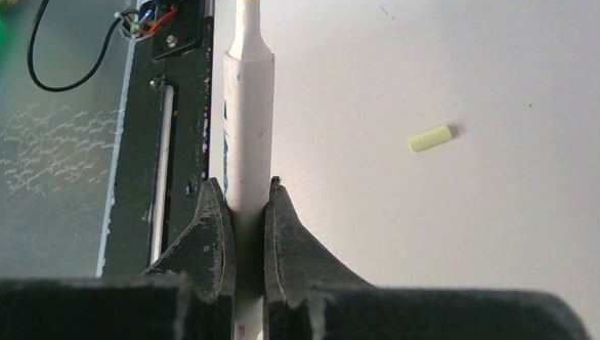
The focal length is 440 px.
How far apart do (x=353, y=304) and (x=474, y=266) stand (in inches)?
11.86

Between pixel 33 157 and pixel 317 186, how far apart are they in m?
0.41

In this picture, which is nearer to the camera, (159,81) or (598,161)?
(598,161)

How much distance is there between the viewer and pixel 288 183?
1.275ft

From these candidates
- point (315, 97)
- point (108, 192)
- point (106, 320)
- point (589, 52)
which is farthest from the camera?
point (108, 192)

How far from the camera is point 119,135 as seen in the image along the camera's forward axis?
497 millimetres

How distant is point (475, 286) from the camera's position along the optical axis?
0.30 meters

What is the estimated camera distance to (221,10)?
0.51 metres

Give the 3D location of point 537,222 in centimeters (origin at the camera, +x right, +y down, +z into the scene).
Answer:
(15.3, 3.4, 30.5)

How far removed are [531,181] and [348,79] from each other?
0.17 m

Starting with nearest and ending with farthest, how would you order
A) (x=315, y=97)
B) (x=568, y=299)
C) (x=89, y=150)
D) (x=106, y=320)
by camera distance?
(x=106, y=320), (x=568, y=299), (x=315, y=97), (x=89, y=150)

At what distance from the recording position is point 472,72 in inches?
14.10

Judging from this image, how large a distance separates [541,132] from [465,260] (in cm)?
10.4

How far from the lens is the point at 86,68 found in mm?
577

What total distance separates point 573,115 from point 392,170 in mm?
127

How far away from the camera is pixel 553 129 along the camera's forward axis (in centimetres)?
32.0

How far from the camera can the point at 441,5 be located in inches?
15.38

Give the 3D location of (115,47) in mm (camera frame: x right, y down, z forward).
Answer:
(-249, -165, 565)

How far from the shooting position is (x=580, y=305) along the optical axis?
0.28 metres

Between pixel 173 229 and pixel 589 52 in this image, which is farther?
pixel 173 229

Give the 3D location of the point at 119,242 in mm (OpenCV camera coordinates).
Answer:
(-184, 74, 438)

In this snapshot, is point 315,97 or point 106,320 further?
point 315,97

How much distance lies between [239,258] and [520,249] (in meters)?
0.27
